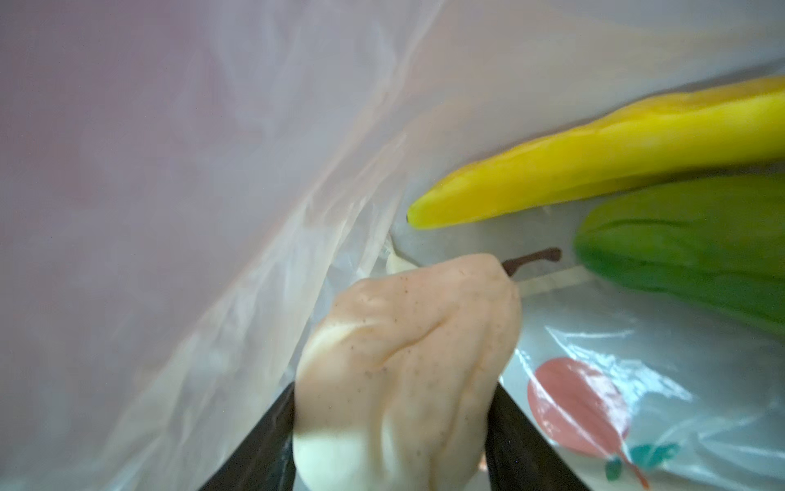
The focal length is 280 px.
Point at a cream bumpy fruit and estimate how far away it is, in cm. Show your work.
Pixel: (407, 353)
Edge pixels: (297, 372), (501, 372)
Apparent span = 501 - 297 = 204 px
True span ≈ 6.4 cm
Depth = focal length · true span / apparent span = 280 · 6.4 / 204 = 8.8 cm
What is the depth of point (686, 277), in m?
0.104
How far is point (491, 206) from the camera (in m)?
0.146
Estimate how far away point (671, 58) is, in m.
0.128
